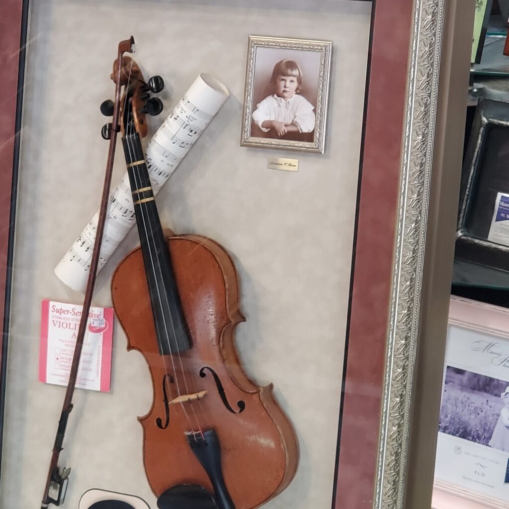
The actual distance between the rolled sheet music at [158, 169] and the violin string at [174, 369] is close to 25 cm.
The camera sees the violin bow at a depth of 171 cm.
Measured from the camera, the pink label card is 171 cm away.
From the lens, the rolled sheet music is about 163 cm away.
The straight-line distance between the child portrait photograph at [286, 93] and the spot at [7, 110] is 37 cm.
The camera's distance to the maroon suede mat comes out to 158 cm.
